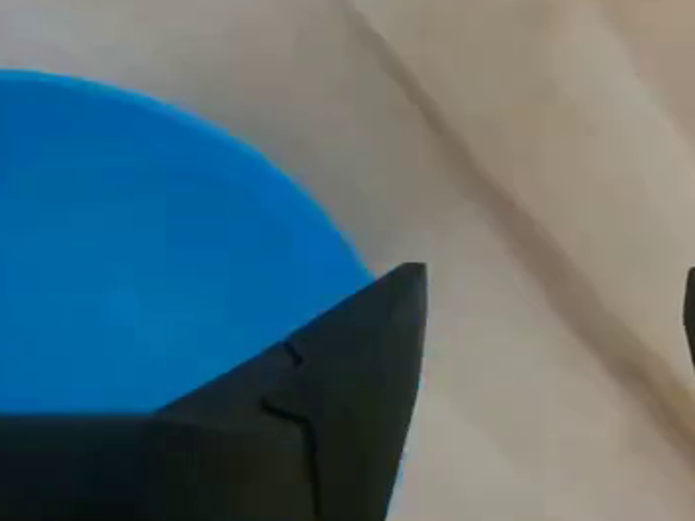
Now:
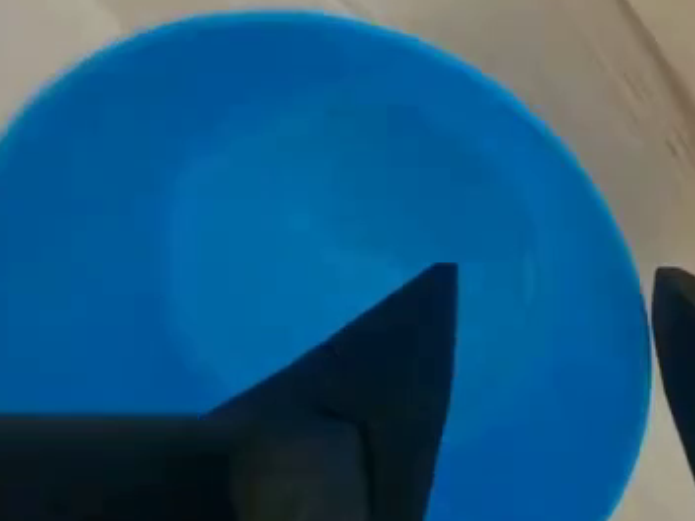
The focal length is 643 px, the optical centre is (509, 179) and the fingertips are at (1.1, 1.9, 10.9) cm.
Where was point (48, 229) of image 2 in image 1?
out of view
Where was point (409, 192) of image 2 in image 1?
[173, 241]
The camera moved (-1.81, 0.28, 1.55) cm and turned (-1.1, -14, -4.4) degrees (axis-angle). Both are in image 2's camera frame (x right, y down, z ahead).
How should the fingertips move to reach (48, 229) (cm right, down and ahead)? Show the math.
In image 1: out of view, so can't triangulate
Depth ≈ 11.8 cm
Right of the camera = (x - centre x) × depth / focal length = (48 - 509) × 11.8 / 643 = -8.5 cm
Down from the camera = (y - centre y) × depth / focal length = (229 - 179) × 11.8 / 643 = 0.9 cm
From the fingertips = (right, down, depth) - fingertips = (-8.5, 0.9, 11.8) - (1.1, 1.9, 10.9) = (-9.6, -1.0, 0.9) cm
Between the fingers? no
